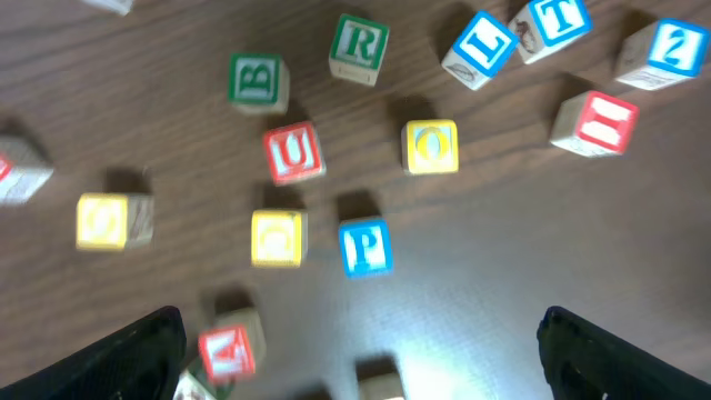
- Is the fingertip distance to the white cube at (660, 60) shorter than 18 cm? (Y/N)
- N
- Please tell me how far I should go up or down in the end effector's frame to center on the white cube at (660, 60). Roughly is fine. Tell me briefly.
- The gripper should go 5 cm up.
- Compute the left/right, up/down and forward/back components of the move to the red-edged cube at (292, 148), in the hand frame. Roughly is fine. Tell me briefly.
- Looks like 4 cm left, 1 cm up and 13 cm forward.
